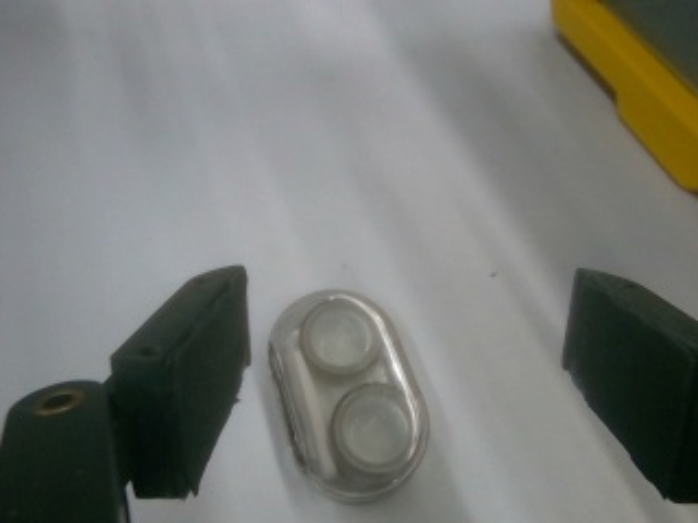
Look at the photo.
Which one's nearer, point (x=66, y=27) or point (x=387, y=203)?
Point (x=387, y=203).

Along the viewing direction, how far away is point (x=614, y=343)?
0.081 metres.

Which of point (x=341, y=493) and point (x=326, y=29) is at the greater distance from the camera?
Point (x=326, y=29).

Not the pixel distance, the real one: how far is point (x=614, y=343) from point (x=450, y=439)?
0.082 metres.

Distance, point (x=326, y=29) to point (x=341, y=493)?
0.223 metres.

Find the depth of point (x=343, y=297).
0.154 metres.

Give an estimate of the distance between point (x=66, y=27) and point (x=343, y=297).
0.209 metres.

